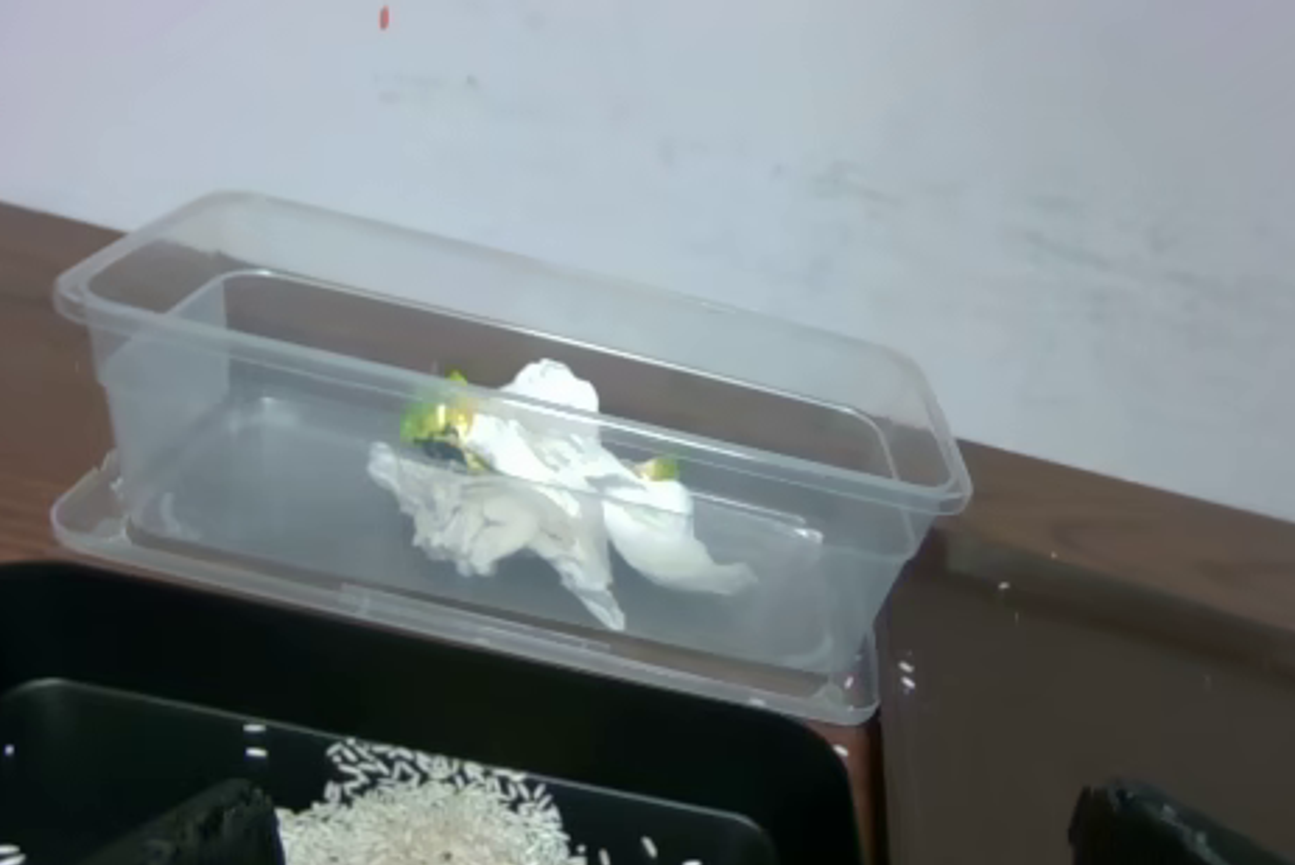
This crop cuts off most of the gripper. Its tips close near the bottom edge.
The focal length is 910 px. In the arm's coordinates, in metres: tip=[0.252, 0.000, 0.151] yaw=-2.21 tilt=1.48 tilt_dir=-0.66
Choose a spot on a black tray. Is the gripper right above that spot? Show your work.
Black tray: at (32, 718)
Going straight down, the gripper lands: below the picture
Gap right in the picture ≈ -0.156 m
Gap up in the picture ≈ 0.134 m
Picture right, in the arm's axes = (cos(yaw), sin(yaw)) = (cos(-2.21), sin(-2.21)) = (-0.597, -0.803)
Picture up, in the arm's axes = (-sin(yaw), cos(yaw)) = (0.803, -0.597)
Move = gap right · picture right + gap up · picture up = -0.156 · (-0.597, -0.803) + 0.134 · (0.803, -0.597) = (0.201, 0.045) m
Target = tip + move = (0.252, 0.000) + (0.201, 0.045) = (0.453, 0.045) m
Length of the move = √(0.201² + 0.045²) = 0.206 m
Lined up (within 0.02 m)? 0.206 ≥ 0.02, so no
